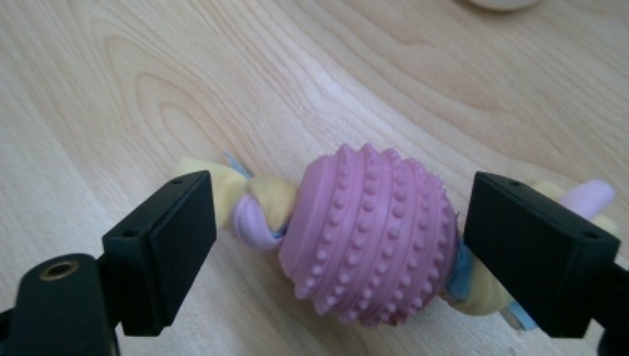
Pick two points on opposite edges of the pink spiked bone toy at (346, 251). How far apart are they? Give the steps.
Actual size ≈ 4.8 cm
Endpoints: (338, 151), (352, 320)
Size in pixels = sqrt((352 - 338)^2 + (320 - 151)^2) = 170 px
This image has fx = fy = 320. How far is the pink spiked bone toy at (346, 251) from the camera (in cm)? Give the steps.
Distance = focal length * actual size / size in pixels = 320 * 4.8 / 170 = 9.0 cm
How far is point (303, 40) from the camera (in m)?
0.17
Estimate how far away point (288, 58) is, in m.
0.16
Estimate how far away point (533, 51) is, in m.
0.17
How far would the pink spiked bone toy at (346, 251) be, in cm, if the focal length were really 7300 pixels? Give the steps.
Distance = focal length * actual size / size in pixels = 7300 * 4.8 / 170 = 206.1 cm
